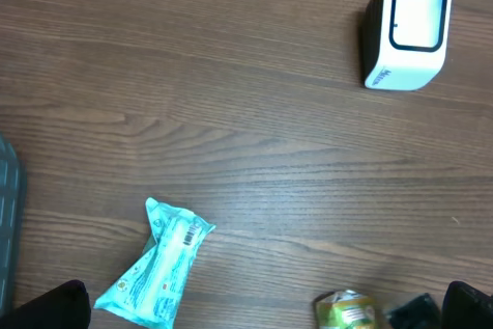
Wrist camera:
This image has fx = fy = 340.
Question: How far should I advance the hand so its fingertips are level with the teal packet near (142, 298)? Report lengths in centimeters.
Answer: ~17.9 cm

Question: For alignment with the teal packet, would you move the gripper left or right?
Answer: left

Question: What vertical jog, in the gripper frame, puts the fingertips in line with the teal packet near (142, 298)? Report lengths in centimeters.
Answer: down: 18.0 cm

